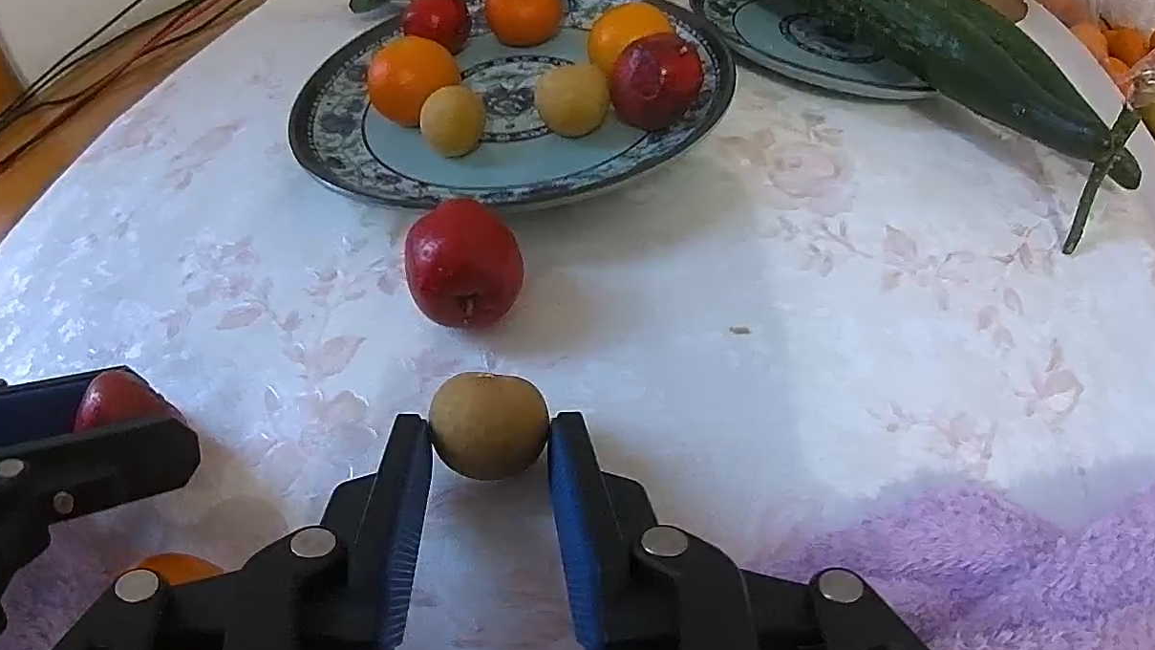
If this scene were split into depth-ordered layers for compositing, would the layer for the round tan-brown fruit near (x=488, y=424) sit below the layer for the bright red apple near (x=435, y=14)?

no

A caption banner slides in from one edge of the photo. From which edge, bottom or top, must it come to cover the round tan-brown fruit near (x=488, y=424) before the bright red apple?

bottom

